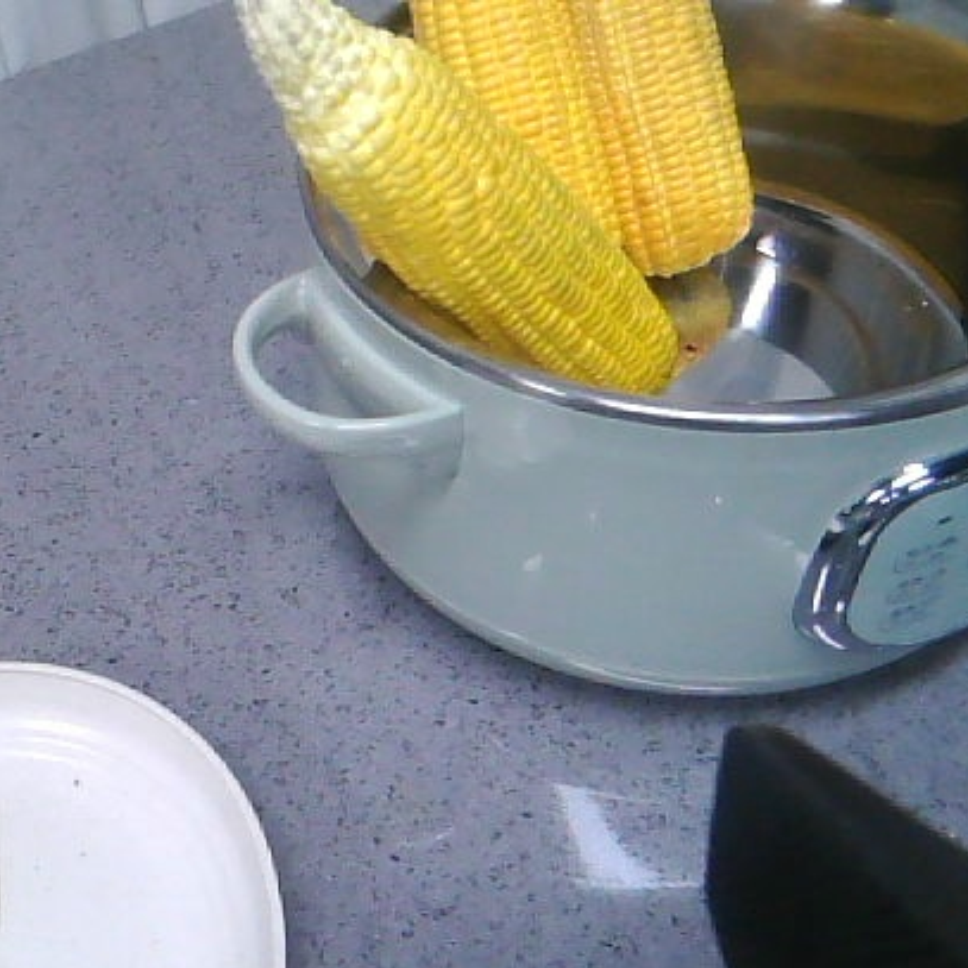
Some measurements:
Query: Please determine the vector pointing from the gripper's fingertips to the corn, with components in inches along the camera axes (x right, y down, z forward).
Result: (0.9, -4.3, 6.6)
